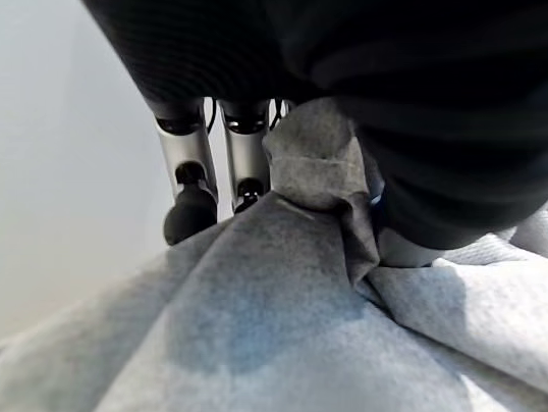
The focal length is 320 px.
Query: Has point (x=182, y=26) got more than 50 mm of space between it and the camera? Write 1 for yes and 0 for no.
Result: 1
Query: Looking at this photo, what's the depth of point (x=479, y=365) in mm?
Result: 80 mm
Query: Point (x=171, y=167) is further than point (x=319, y=208) by how much in mm?
Result: 35 mm
